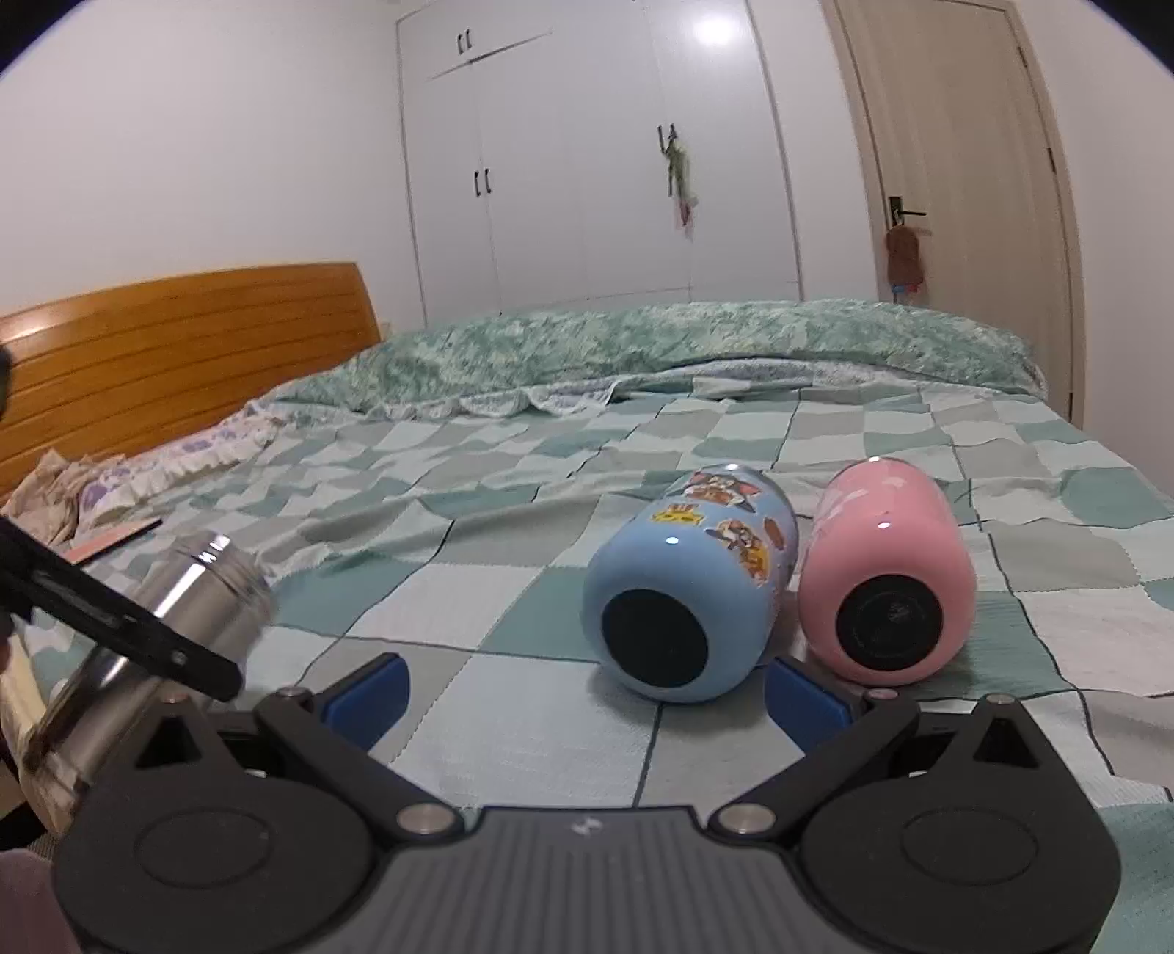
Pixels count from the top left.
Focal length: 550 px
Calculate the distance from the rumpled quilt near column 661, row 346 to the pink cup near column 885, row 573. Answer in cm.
~85.3 cm
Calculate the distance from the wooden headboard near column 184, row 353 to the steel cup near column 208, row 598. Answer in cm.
~164.0 cm
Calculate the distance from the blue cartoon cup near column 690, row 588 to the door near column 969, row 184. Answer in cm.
~227.8 cm
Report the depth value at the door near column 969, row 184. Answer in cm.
~140.4 cm
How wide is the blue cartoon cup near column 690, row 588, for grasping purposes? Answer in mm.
~78 mm
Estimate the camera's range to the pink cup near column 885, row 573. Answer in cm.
~19.4 cm
